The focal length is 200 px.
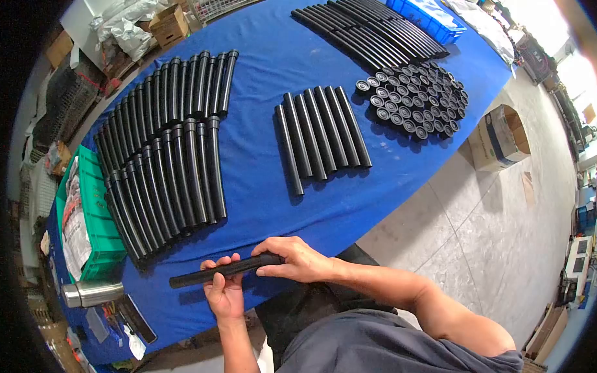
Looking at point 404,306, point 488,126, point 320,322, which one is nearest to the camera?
point 404,306

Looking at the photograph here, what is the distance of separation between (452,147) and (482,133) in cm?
102.3

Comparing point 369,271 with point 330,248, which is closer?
point 369,271

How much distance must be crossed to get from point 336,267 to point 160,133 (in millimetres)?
507

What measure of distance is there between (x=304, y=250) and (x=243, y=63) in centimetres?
54.3

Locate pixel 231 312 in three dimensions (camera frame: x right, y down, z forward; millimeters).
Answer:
(-135, 243, 314)

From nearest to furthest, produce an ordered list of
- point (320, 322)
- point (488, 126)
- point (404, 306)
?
point (404, 306)
point (320, 322)
point (488, 126)

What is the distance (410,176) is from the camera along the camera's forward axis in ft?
1.37

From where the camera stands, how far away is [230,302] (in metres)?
0.33

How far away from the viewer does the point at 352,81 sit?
0.47 m

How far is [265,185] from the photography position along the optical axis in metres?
0.42

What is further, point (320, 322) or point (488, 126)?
point (488, 126)

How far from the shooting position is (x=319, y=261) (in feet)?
1.06

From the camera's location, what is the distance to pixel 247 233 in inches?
15.60

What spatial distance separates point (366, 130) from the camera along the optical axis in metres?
0.44

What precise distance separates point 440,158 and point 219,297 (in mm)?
610

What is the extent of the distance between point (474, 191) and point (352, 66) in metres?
1.32

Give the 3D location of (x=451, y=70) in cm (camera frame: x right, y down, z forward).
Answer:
(52.3, -41.4, 44.7)

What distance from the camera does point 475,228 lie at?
38.59 inches

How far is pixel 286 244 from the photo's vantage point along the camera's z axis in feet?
1.05

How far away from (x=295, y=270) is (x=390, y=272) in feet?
0.62

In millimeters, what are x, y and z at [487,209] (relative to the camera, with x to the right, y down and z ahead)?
(1424, 162, 980)
